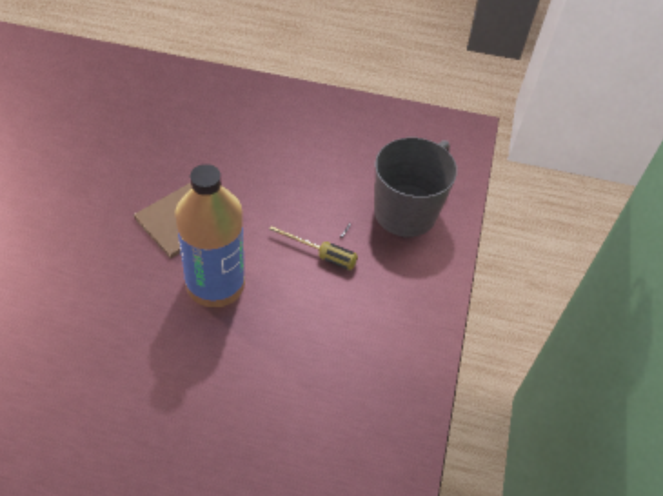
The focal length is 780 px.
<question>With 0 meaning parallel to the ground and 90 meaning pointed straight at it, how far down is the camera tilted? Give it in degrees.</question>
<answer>52</answer>
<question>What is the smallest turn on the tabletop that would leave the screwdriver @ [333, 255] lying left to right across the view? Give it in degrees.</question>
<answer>25</answer>
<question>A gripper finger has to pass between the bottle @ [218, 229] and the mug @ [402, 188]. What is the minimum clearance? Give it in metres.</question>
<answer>0.176</answer>
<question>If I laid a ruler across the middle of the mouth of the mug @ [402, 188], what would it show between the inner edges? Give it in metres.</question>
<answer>0.093</answer>
